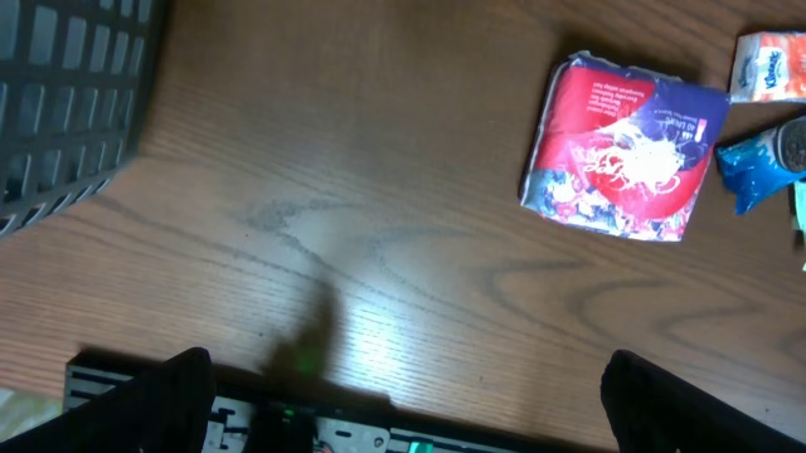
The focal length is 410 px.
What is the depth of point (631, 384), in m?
0.085
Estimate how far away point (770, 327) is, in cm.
41.7
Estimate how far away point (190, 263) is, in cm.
37.0
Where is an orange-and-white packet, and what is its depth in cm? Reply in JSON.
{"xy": [768, 79], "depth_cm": 32.2}
